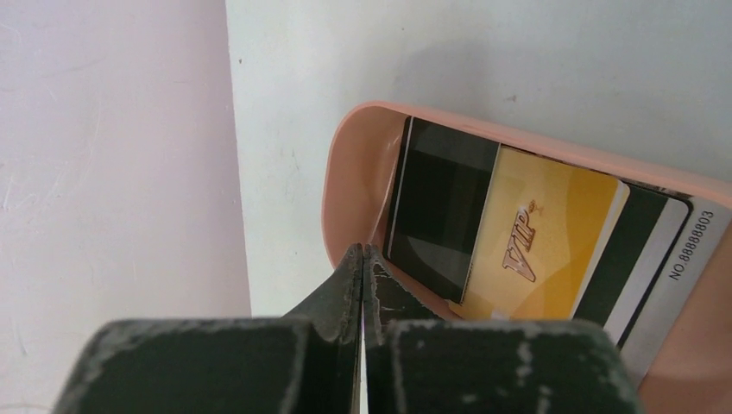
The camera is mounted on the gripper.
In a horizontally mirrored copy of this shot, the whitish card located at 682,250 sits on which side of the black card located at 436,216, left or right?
left
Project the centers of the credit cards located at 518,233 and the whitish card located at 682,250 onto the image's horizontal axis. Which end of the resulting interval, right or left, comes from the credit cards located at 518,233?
left
